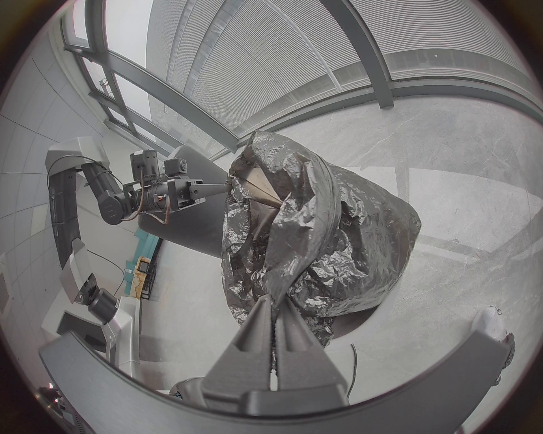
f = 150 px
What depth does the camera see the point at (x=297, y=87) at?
The depth is 26.7 inches.

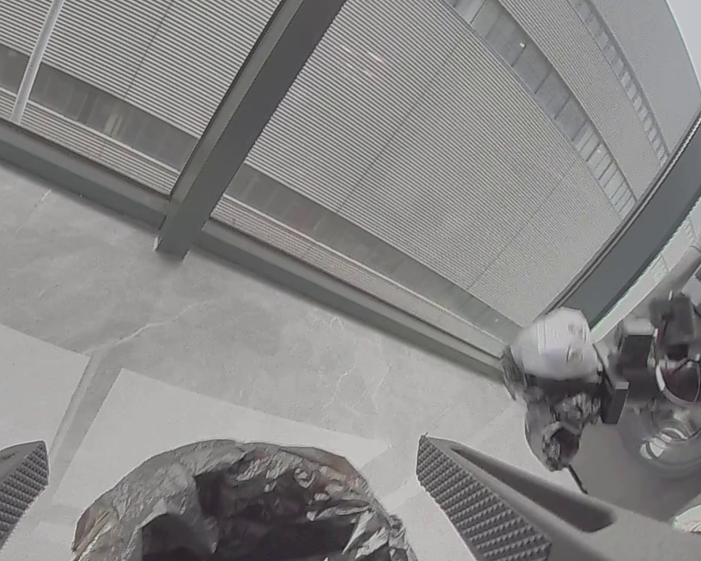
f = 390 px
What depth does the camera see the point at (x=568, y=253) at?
The depth is 56.3 inches.

